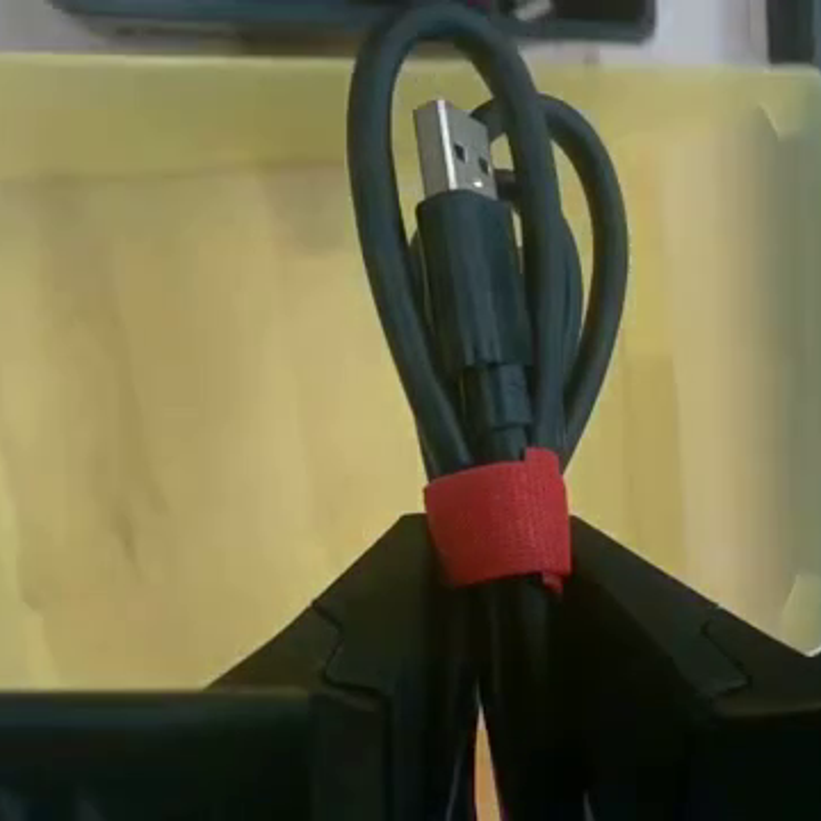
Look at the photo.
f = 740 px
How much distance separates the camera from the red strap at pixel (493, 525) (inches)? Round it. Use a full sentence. The estimated depth of the red strap at pixel (493, 525) from the camera is 3 in.
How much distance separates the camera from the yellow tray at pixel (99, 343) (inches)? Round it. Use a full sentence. The estimated depth of the yellow tray at pixel (99, 343) from the camera is 8 in.
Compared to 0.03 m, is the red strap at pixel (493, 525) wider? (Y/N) N
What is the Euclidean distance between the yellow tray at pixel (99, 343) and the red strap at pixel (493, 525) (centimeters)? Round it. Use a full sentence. In the real scene, the yellow tray at pixel (99, 343) and the red strap at pixel (493, 525) are separated by 14 cm, point to point.
